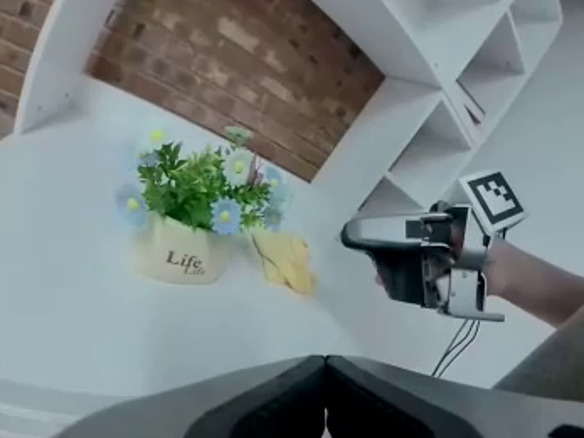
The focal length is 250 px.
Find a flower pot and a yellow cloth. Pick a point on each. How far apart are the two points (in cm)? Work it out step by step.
Flower pot: pixel (177, 253), depth: about 25.2 cm
Yellow cloth: pixel (281, 250), depth: about 42.6 cm
Offset across the image: about 8.7 cm
Depth offset = 42.6 - 25.2 = 17.4 cm
Straight-line distance = sqrt(offset across the image^2 + depth offset^2) = sqrt(8.7^2 + 17.4^2) = 19.5 cm
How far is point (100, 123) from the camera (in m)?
0.44
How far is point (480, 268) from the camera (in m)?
0.23
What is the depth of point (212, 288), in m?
0.32
